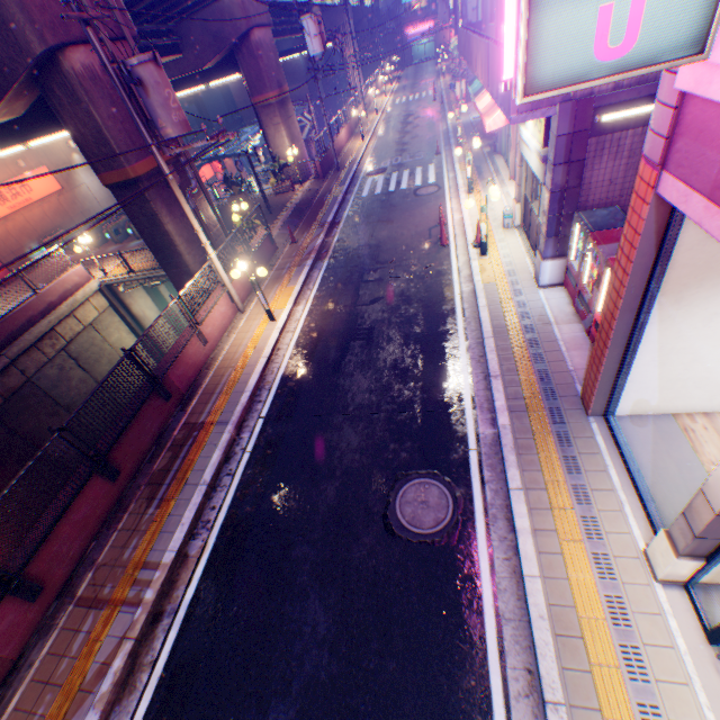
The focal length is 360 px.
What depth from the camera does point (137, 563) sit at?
6980 millimetres

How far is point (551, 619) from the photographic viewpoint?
4.94m

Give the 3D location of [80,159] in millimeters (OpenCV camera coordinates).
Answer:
(-21258, -15270, 27375)

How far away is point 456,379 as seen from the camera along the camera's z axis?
8.77 m

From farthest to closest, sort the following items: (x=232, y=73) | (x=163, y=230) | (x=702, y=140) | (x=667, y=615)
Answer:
(x=232, y=73) → (x=163, y=230) → (x=667, y=615) → (x=702, y=140)

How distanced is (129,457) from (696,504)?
1025cm

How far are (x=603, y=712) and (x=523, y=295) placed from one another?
8.62 metres

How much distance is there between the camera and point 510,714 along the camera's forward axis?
14.8 feet

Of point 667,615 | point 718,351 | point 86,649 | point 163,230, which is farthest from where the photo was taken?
point 163,230

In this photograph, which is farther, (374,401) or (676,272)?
(374,401)

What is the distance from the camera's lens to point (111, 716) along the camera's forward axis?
5465 mm

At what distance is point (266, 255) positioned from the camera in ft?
51.3

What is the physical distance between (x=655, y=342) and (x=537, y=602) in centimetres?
433

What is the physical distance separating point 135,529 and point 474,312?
9865 mm

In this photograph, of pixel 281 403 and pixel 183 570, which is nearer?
pixel 183 570

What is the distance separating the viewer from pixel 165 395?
9.59m

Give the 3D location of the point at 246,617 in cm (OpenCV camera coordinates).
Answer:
(-190, 431, 604)

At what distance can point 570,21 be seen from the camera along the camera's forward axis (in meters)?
2.74

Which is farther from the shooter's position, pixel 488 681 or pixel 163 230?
pixel 163 230

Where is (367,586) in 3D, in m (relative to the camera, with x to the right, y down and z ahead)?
(0.12, 3.75, 5.95)

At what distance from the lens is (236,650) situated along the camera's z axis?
5.72 meters

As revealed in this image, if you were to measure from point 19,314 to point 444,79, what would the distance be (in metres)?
50.2

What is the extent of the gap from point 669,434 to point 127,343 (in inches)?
941
